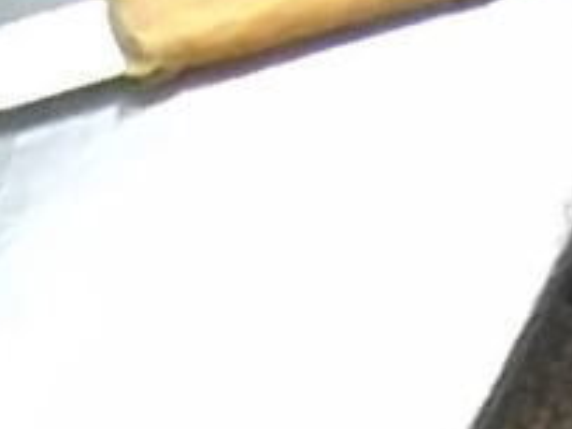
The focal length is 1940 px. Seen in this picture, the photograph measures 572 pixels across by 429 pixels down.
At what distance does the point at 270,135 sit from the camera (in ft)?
1.50

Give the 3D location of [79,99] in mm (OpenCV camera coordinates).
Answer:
(-49, -27, 458)

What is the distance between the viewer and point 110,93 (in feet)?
1.50

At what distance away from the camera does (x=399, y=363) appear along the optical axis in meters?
0.43

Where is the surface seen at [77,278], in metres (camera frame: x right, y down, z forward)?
(-0.047, 0.014, 0.436)

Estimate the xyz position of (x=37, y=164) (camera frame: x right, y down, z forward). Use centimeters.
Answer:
(-5.8, -1.2, 45.4)

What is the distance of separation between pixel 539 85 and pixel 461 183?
34mm

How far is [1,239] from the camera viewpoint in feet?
1.45

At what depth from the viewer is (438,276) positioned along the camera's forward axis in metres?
0.45

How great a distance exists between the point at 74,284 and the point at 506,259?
0.328 ft

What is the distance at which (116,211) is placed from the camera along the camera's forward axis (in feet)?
1.46

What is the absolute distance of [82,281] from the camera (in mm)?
436

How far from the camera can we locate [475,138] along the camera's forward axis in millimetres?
464

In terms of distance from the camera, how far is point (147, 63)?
1.500 feet
